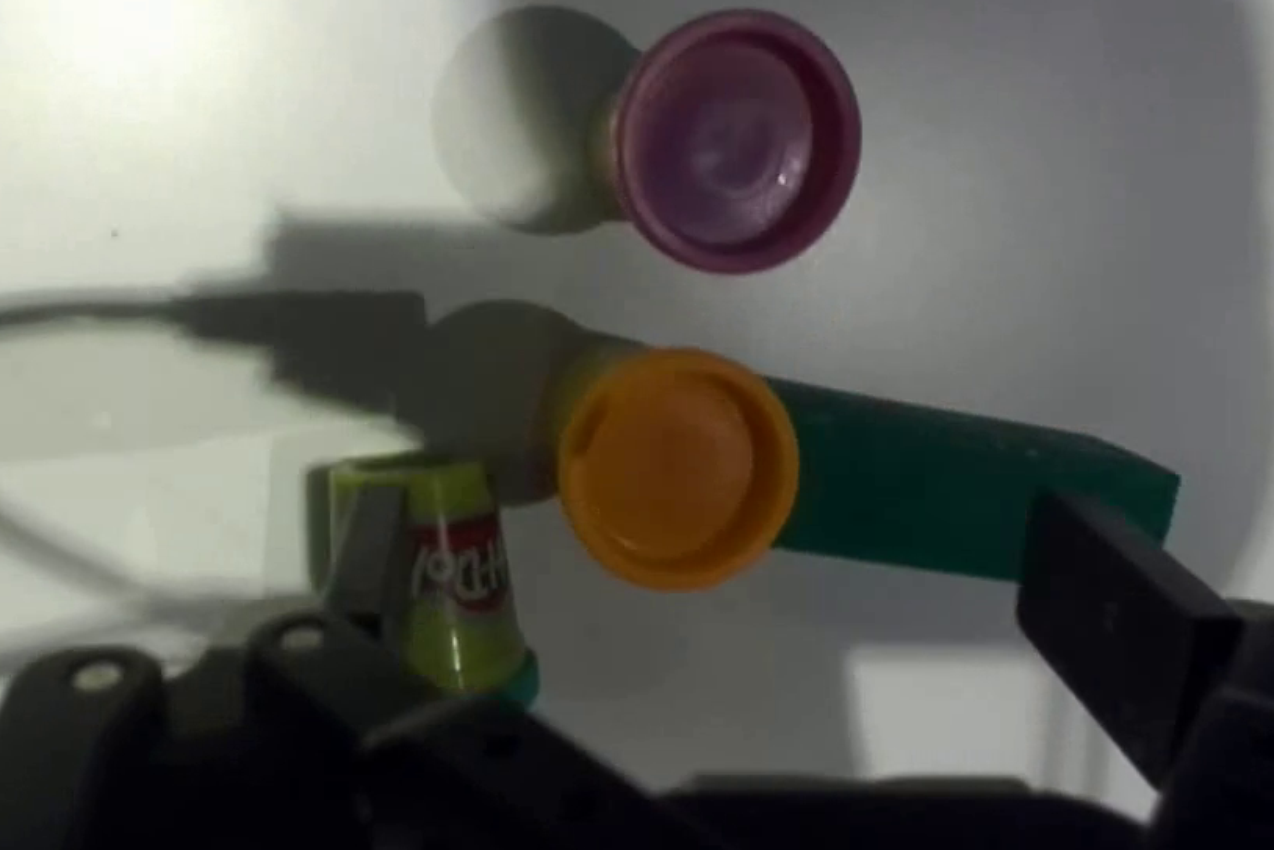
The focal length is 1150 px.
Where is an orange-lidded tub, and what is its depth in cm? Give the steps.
Location: (678, 473)
Opposite edges: (556, 469), (798, 469)
Size in pixels = 798 − 556 = 242 px
Actual size ≈ 5.2 cm
Distance = focal length × actual size ÷ size in pixels = 1150 × 5.2 ÷ 242 = 24.7 cm
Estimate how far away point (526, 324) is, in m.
0.28
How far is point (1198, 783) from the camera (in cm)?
8.7
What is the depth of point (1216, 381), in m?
0.32
